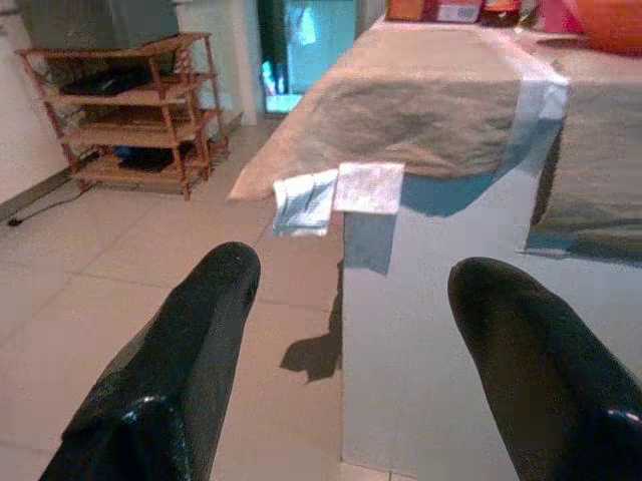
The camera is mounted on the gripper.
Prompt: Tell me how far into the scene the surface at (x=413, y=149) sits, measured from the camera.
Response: 40.4 cm

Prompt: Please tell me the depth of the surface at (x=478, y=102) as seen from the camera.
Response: 37.0 cm

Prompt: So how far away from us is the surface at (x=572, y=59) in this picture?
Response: 41.0 cm

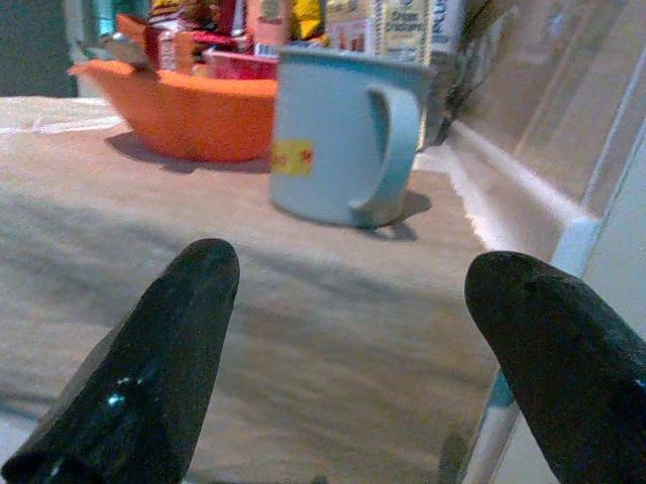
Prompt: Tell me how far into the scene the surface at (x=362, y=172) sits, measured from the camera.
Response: 18.7 cm

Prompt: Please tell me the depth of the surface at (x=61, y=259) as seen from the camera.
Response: 19.9 cm

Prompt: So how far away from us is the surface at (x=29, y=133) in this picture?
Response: 31.6 cm

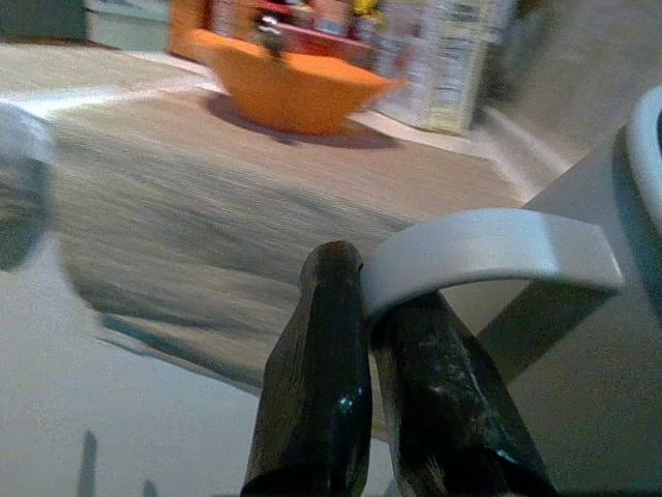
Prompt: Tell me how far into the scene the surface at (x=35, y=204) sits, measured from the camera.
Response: 31.9 cm

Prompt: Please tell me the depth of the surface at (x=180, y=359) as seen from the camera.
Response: 35.7 cm

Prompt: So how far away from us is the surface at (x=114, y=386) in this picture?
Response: 39.5 cm

